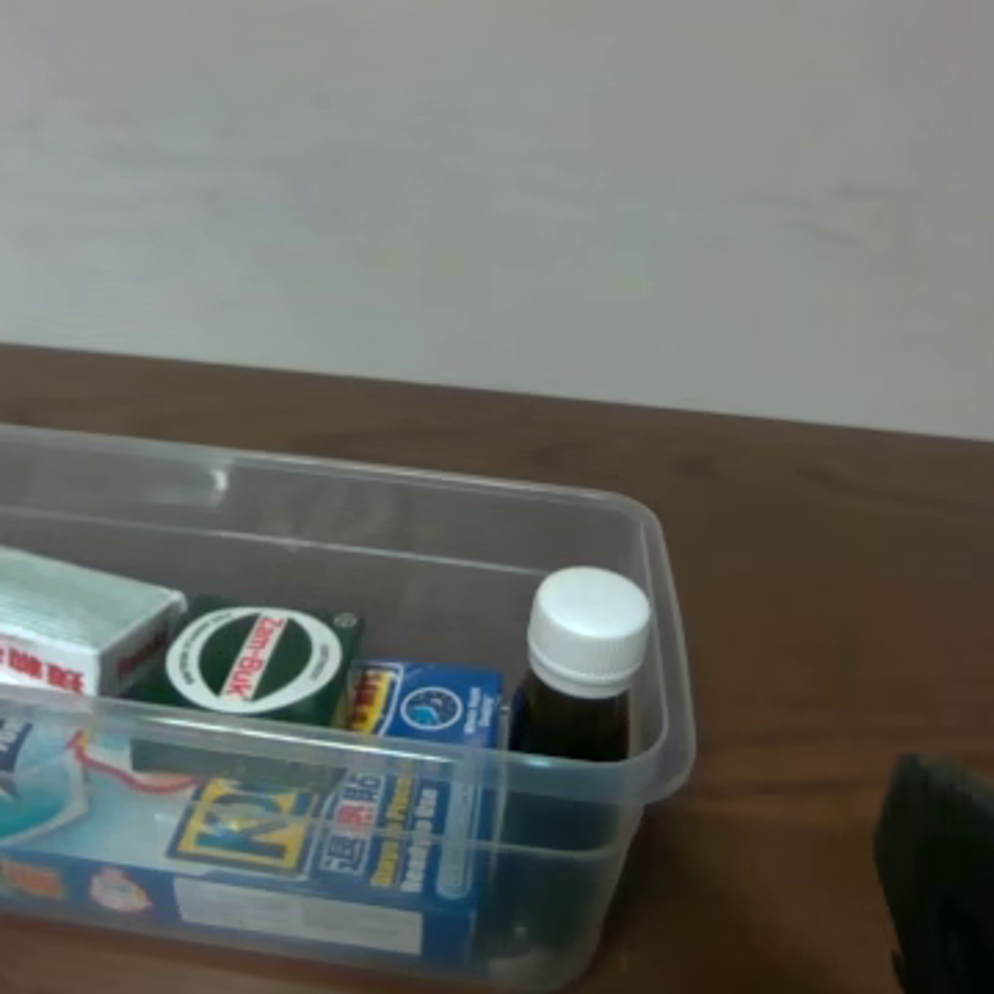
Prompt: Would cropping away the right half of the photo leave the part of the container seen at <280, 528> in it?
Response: yes

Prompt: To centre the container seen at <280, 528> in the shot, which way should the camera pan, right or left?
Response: left

